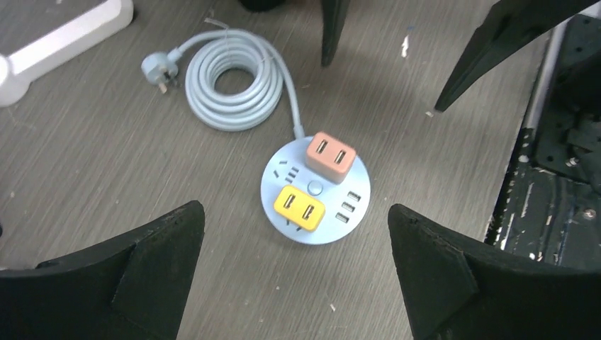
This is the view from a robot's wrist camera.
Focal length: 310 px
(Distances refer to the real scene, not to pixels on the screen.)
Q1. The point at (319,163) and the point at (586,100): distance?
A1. They're about 28.8 centimeters apart.

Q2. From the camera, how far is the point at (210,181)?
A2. It's 33.8 centimeters away.

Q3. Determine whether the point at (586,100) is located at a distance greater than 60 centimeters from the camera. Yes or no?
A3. No.

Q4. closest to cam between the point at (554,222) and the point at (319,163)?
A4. The point at (319,163).

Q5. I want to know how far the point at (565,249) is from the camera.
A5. The depth is 30.2 centimeters.

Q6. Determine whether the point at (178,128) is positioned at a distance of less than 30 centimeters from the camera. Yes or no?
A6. No.

